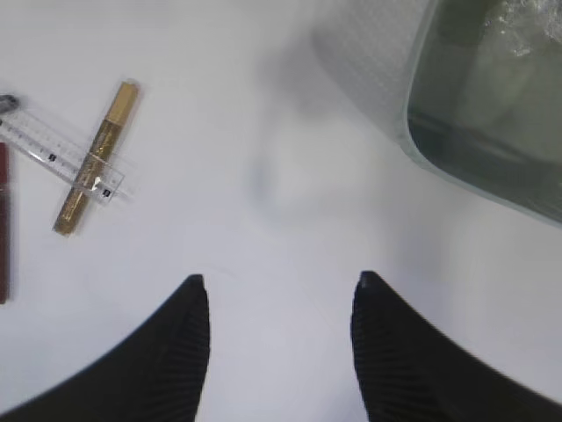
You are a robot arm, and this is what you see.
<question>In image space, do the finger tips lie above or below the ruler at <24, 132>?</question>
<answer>Below</answer>
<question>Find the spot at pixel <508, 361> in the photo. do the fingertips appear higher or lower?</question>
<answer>Higher</answer>
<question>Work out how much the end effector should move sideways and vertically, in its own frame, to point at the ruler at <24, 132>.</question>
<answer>198 millimetres to the left, 25 millimetres down</answer>
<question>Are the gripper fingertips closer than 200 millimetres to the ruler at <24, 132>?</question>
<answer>Nope</answer>
